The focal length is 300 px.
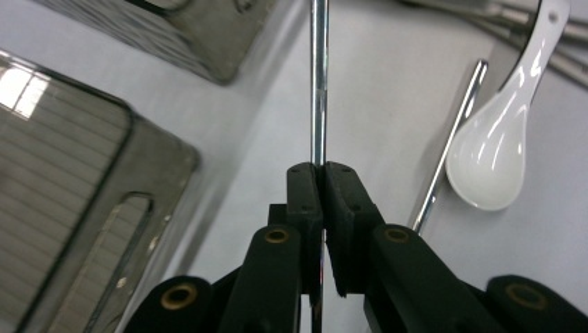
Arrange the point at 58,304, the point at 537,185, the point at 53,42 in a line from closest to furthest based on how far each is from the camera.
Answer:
the point at 58,304
the point at 537,185
the point at 53,42

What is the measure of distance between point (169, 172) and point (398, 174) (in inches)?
5.17

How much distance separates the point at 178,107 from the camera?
202 millimetres

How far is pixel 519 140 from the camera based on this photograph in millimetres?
165

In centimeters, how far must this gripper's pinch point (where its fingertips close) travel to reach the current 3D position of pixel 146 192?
9.0

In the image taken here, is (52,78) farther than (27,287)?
No

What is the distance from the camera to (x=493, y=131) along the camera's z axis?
169 mm

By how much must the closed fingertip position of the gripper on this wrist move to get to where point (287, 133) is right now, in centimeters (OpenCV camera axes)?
(-1.4, -2.8, 7.8)

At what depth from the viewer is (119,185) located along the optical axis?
126 millimetres

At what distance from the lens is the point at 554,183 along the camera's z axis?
0.17 meters

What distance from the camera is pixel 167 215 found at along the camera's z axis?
7.09 inches

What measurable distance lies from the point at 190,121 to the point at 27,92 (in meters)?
0.12

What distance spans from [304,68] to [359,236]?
0.493ft

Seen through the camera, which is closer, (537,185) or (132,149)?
(132,149)

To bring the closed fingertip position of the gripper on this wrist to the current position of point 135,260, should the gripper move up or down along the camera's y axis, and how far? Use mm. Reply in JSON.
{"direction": "down", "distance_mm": 44}

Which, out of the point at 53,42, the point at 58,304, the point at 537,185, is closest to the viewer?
the point at 58,304

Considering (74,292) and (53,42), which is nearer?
(74,292)

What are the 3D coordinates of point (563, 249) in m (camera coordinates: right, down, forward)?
(0.150, 0.046, 0.166)

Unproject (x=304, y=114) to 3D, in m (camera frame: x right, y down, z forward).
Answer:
(0.007, -0.033, 0.193)

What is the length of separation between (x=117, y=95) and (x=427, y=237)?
223 mm

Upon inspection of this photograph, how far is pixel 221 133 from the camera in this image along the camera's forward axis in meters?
0.20

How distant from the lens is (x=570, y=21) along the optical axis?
0.582 feet

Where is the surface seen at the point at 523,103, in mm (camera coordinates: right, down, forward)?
(128, -35, 166)

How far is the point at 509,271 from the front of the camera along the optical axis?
16.7cm

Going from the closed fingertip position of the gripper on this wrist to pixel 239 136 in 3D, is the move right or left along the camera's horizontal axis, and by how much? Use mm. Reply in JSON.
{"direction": "left", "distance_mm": 45}

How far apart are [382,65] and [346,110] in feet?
0.12

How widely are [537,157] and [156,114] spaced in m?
0.24
